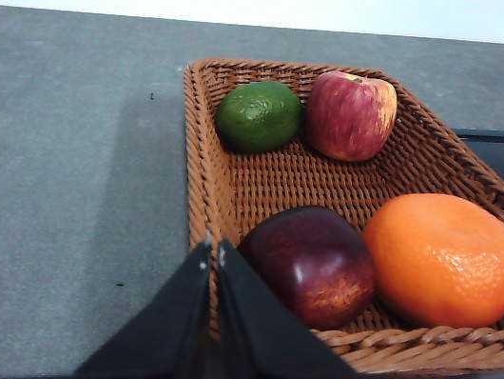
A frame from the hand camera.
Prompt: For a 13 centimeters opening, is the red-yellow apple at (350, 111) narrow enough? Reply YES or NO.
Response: YES

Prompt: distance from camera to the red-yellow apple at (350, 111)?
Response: 33.1 centimeters

